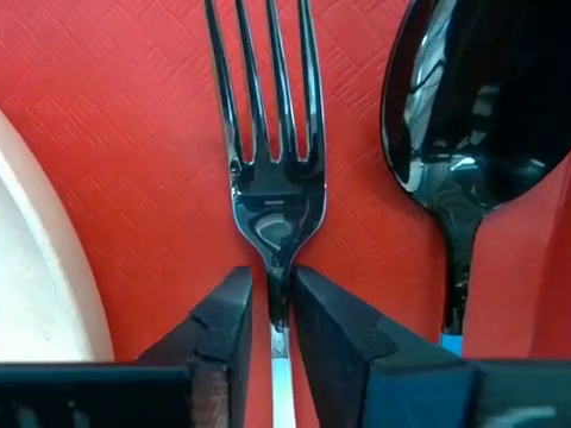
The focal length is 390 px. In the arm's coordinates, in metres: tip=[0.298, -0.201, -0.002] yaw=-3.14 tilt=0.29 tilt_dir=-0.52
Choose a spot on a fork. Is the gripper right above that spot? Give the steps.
Fork: at (278, 205)
Where the gripper would land: (276, 282)
Gap right in the picture: about 0.001 m
Gap up in the picture: about 0.023 m
Picture right, in the arm's axes = (cos(yaw), sin(yaw)) = (cos(-3.14), sin(-3.14)) = (-1.000, -0.002)
Picture up, in the arm's axes = (-sin(yaw), cos(yaw)) = (0.002, -1.000)
Move = gap right * picture right + gap up * picture up = 0.001 * (-1.000, -0.002) + 0.023 * (0.002, -1.000) = (-0.001, -0.023) m
Goal = tip + move = (0.298, -0.201) + (-0.001, -0.023) = (0.297, -0.224) m
Length of the move = sqrt((-0.001)^2 + (-0.023)^2) = 0.023 m
Lined up (within 0.02 m)? 0.023 >= 0.02, so no
